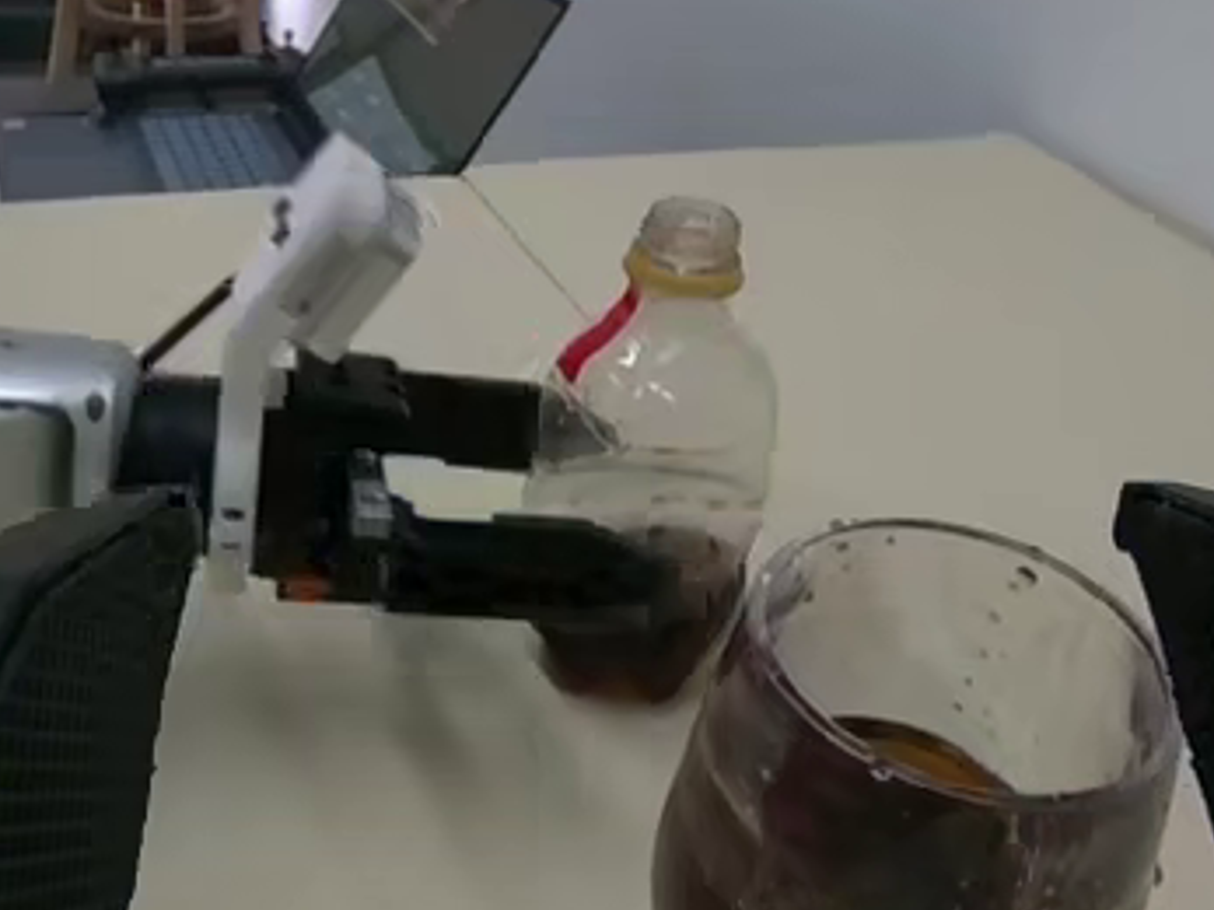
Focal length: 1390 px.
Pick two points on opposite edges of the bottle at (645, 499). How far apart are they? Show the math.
Physical size ≈ 14.6 cm
Opposite edges: (606, 697), (705, 199)
Size in the image = √((705 − 606)² + (697 − 199)²) = 508 px
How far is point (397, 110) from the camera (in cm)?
93.7
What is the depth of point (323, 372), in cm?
34.3
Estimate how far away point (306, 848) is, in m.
0.355
